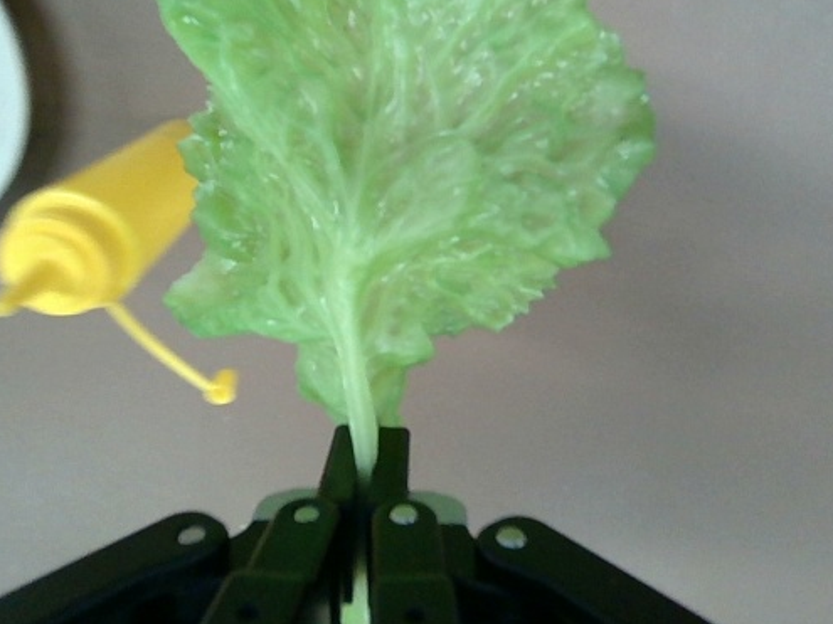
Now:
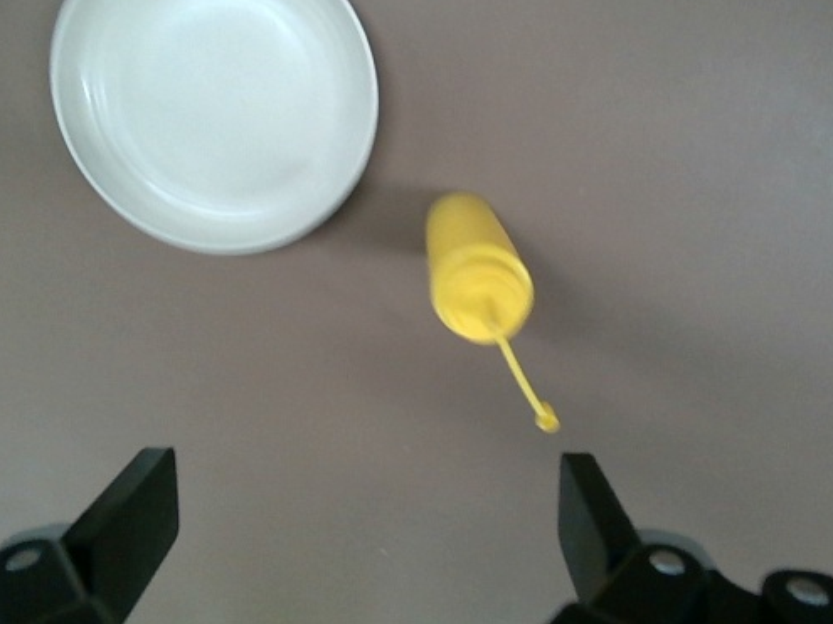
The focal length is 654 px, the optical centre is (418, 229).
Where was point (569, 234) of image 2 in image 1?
hidden
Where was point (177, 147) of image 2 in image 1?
out of view
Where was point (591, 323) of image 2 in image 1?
hidden
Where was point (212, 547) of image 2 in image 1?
[43, 544]
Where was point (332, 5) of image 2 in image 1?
out of view
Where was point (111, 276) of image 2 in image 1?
out of view
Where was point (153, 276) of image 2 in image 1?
out of view
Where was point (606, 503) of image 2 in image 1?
on the gripper
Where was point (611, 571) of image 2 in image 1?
on the gripper
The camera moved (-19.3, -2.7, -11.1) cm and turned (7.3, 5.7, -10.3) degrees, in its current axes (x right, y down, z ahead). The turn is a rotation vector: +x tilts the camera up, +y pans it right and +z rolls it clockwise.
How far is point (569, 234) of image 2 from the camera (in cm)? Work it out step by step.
Same point in image 1: hidden, so can't triangulate
Depth by eye ≈ 45.3 cm
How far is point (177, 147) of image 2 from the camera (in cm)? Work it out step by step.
Same point in image 1: out of view, so can't triangulate
Depth by eye ≈ 42.7 cm
